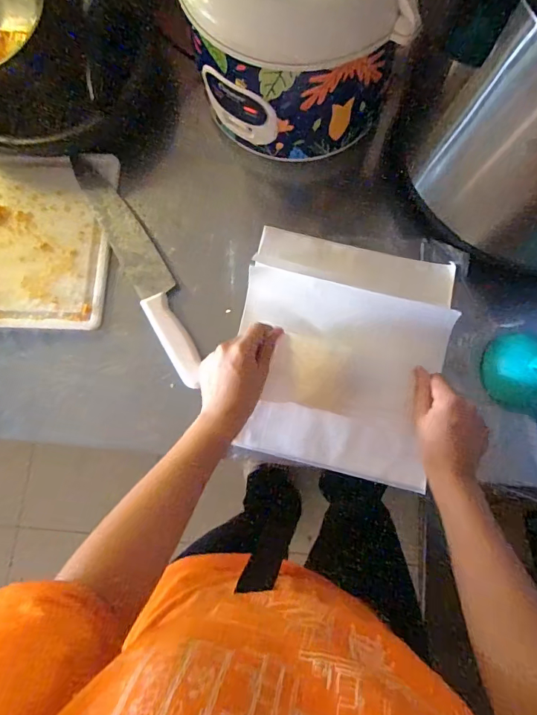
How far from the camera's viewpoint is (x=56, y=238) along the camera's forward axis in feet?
1.805

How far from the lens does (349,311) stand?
50.3cm

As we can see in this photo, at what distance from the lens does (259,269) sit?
51.1cm

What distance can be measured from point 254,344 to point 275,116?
0.257 m

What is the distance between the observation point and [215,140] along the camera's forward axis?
1.964ft

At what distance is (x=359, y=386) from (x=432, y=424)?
9.0 centimetres

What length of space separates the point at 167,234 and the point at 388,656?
49.4 centimetres

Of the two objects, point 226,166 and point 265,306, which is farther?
point 226,166

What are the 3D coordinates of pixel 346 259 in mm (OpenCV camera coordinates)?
(102, -133, 546)

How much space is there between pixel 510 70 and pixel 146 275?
1.453 ft

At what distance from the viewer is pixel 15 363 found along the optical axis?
56.0 cm

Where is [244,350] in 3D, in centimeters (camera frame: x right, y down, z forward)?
(-2.6, -1.2, 46.8)

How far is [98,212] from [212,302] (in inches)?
7.68

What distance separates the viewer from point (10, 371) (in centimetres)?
56.3

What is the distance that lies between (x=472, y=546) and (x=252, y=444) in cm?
24.1

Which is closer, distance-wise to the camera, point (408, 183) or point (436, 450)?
point (436, 450)

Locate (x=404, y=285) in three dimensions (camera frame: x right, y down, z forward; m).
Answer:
(0.174, -0.097, 0.534)

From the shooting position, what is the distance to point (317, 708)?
250 mm

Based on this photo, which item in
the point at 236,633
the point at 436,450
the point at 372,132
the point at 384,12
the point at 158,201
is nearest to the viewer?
the point at 236,633

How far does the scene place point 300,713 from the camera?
243 mm

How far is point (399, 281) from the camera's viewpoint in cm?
53.5

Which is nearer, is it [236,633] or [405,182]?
[236,633]

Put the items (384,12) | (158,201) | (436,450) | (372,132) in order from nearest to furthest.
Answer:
(384,12)
(436,450)
(372,132)
(158,201)
